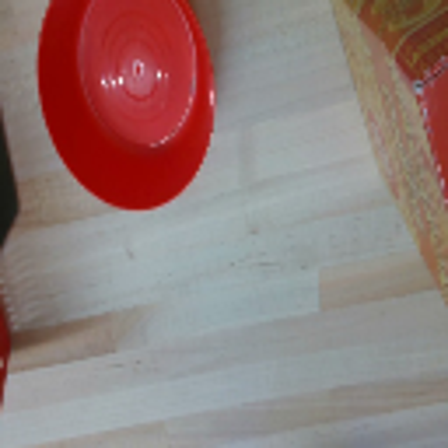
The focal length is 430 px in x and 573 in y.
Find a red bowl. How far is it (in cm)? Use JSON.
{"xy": [127, 92], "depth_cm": 33.8}
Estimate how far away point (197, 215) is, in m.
0.37
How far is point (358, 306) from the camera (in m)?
0.41
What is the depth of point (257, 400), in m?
0.45
